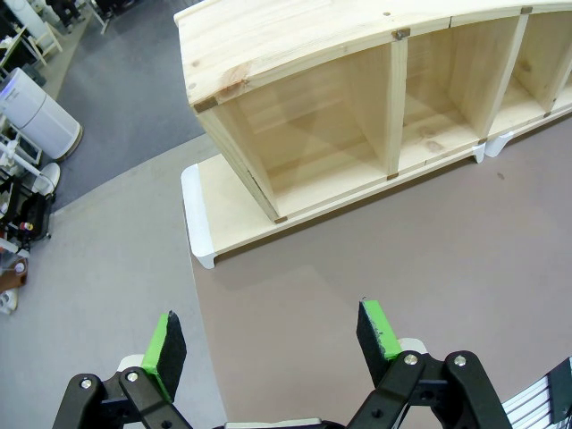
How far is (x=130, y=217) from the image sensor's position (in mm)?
1818

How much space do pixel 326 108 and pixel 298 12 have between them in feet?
0.95

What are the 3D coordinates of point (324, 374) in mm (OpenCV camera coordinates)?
(60, 236, 453)

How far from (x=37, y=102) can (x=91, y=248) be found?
120.7 cm

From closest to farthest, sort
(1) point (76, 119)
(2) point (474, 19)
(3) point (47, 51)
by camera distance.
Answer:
(2) point (474, 19) → (1) point (76, 119) → (3) point (47, 51)

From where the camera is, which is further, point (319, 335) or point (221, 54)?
point (319, 335)

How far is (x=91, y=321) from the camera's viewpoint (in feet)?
5.24

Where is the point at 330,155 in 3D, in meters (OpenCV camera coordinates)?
(0.074, -0.107, 0.530)

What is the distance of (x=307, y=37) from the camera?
0.867 ft

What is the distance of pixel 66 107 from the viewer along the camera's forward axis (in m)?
2.63

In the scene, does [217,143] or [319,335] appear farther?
[319,335]

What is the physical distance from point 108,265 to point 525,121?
6.585ft

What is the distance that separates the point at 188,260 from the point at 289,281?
118.9cm

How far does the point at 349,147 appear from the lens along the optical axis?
52.7cm

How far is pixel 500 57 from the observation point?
32.7 centimetres

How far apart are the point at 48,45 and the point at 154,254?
4327 mm

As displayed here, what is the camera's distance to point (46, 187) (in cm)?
216.3

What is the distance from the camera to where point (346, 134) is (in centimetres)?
53.9

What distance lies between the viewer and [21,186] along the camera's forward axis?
1.95 m

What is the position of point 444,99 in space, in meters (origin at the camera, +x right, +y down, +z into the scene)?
(0.290, -0.218, 0.515)

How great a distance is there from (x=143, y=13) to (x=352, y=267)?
404.8cm

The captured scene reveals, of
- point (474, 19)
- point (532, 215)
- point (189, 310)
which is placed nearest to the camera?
point (474, 19)

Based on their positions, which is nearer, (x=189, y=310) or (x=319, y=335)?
(x=319, y=335)
